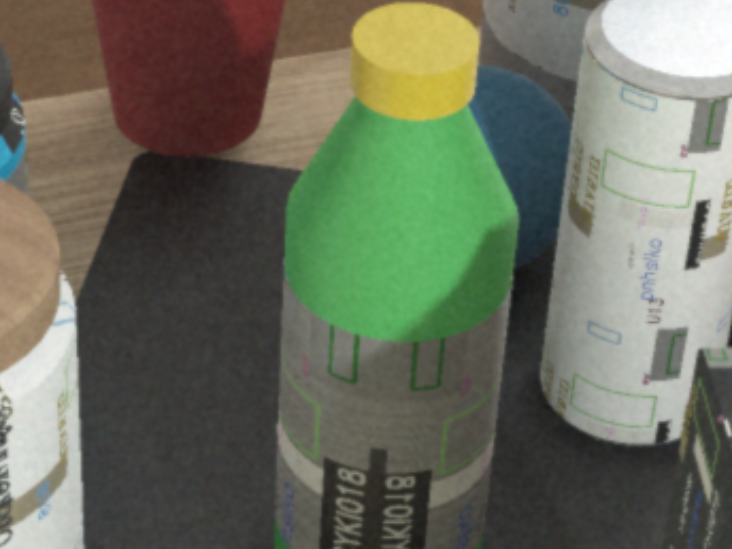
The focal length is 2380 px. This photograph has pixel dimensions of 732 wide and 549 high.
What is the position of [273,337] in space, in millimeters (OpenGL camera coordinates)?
(-29, -19, -736)

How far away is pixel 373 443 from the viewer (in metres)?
0.604

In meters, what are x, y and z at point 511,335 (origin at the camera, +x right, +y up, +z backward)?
(0.045, -0.019, -0.743)

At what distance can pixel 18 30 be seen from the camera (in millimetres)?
2252

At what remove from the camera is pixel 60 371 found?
54.5 cm

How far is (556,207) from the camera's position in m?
0.731

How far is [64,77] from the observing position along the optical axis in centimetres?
219.7

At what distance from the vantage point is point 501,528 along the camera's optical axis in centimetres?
67.8

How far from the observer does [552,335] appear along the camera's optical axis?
701mm

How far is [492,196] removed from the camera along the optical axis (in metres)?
0.578

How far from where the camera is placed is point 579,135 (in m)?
0.652

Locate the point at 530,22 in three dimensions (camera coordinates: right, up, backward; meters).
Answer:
(0.054, 0.083, -0.781)
